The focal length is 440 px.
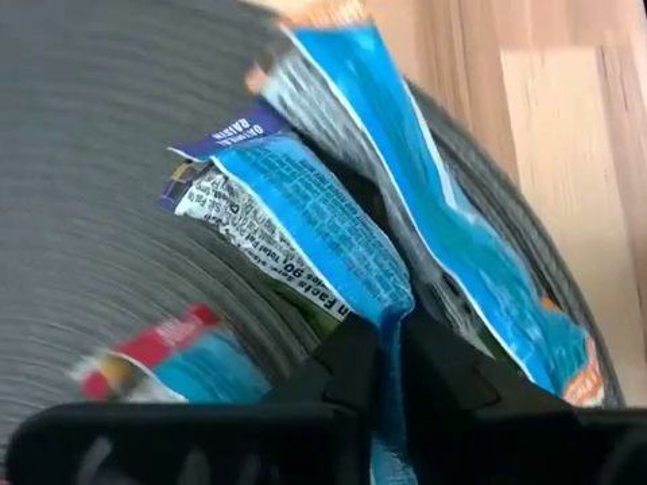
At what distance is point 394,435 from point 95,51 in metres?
0.14

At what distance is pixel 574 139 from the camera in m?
0.14

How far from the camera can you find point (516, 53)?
0.14 m

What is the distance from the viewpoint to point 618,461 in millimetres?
34

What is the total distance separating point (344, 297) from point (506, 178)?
6.6 centimetres

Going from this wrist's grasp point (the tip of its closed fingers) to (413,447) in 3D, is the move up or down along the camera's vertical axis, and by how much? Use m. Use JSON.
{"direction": "down", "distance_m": 0.021}

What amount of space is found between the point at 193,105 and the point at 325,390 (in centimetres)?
10.3

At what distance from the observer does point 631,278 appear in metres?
0.13

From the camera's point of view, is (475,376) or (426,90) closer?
(475,376)

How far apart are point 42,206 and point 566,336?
0.15 meters

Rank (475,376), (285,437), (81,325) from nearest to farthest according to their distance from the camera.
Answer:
(285,437)
(475,376)
(81,325)

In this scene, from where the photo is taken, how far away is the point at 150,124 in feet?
0.44

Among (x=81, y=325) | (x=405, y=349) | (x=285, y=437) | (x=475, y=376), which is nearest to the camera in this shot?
(x=285, y=437)

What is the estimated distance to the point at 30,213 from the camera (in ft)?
0.42

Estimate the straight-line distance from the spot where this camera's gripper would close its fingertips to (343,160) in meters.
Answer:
0.04

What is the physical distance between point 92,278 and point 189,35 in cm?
7.8

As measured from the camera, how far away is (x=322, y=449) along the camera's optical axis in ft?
0.11

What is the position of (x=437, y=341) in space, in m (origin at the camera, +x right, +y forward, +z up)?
(0.021, 0.080, -0.018)

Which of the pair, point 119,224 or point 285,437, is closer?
point 285,437

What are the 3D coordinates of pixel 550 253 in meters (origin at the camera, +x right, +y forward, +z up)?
(0.067, 0.125, -0.003)

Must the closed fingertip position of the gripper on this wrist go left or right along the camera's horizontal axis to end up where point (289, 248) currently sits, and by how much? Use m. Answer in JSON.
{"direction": "left", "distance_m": 0.024}

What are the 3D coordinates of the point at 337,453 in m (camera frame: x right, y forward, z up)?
(0.001, 0.036, -0.017)

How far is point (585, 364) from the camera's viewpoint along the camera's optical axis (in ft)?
0.36

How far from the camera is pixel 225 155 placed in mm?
102

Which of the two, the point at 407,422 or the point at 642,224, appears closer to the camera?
the point at 407,422

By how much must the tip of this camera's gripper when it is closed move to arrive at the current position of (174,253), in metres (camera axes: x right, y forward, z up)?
(-0.059, 0.017, 0.017)

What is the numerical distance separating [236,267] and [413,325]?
0.187ft
